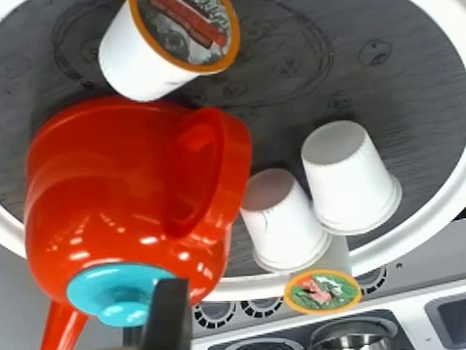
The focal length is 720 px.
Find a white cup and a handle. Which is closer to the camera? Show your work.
White cup: at (358, 193), depth ≈ 36.3 cm
Handle: at (210, 152), depth ≈ 31.4 cm
Depths: 31.4 < 36.3
Closer: handle
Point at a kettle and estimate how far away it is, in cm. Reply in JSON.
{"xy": [136, 166], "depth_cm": 32.7}
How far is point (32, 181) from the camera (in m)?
0.35
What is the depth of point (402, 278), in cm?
100.1
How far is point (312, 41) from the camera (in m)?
0.32
